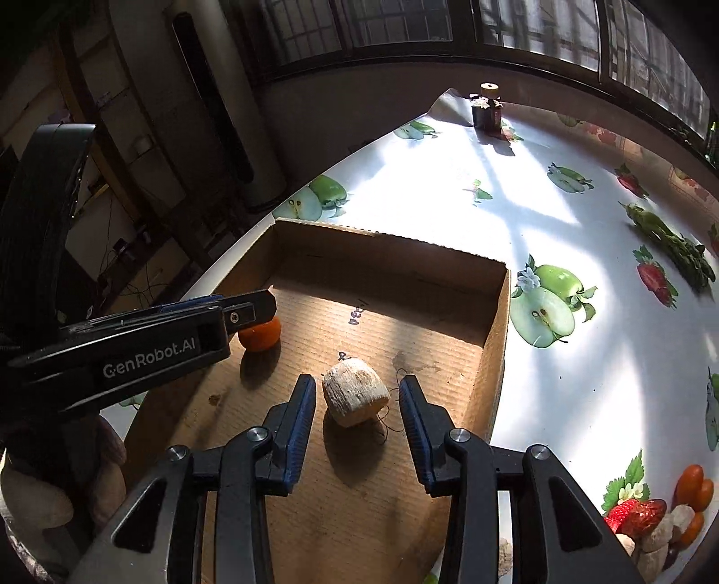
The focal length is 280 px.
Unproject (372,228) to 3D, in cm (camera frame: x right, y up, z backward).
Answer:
(1.7, 8.1, -26.5)

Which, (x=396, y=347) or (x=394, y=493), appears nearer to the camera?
(x=394, y=493)

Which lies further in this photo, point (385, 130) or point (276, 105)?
point (276, 105)

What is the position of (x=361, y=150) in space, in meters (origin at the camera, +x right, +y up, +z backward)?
(0.008, 0.218, -0.333)

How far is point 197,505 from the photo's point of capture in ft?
0.177

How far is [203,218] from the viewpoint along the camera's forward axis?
138.6 cm

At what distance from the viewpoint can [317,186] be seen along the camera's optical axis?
11.57 inches

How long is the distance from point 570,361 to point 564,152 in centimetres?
42.0

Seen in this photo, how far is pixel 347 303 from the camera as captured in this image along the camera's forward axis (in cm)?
21.1

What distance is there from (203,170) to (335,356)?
1825 millimetres

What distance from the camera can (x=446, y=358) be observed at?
0.172 metres

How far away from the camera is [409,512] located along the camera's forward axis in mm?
122

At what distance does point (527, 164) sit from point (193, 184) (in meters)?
1.828

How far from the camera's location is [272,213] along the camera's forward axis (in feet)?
0.888

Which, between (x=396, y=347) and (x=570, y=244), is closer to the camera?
(x=396, y=347)

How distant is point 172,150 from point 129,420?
176.3 cm

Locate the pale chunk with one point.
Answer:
[355,394]

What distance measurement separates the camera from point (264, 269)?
0.771 ft
